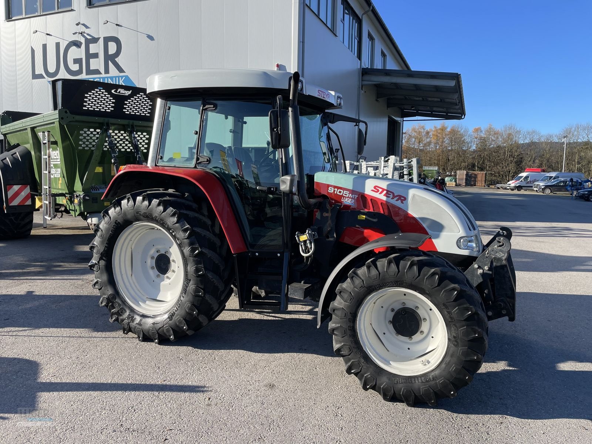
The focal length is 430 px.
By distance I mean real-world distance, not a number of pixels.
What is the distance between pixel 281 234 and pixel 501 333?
2.48m

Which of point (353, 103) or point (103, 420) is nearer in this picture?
point (103, 420)

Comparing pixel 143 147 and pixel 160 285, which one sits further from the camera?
pixel 143 147

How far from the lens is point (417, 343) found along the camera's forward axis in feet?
10.2

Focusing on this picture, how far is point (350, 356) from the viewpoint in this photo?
120 inches

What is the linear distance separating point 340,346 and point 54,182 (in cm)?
684

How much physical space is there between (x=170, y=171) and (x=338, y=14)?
1215cm

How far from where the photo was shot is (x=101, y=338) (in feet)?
13.1

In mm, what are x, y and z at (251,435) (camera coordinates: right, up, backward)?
(-275, -1317, -2631)

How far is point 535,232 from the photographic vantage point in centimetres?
1209

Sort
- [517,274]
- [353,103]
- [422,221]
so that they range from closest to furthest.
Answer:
[422,221] < [517,274] < [353,103]

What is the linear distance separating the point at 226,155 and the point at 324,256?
4.15 feet

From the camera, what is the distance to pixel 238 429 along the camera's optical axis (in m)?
2.69

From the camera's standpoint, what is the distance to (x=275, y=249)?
3.75 metres

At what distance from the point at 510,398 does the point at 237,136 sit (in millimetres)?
3000

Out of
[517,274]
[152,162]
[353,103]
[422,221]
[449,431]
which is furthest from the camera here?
[353,103]

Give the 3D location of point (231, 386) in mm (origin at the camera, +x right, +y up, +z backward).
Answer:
(-482, -1230, -3180)

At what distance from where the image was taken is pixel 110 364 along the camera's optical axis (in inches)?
136

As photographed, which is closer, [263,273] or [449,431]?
[449,431]

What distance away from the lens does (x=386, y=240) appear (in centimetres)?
323

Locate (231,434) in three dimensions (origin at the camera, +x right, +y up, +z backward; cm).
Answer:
(-40, -131, -263)

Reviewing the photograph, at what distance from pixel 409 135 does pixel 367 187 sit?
7126 centimetres

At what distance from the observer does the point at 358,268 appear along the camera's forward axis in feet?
10.2
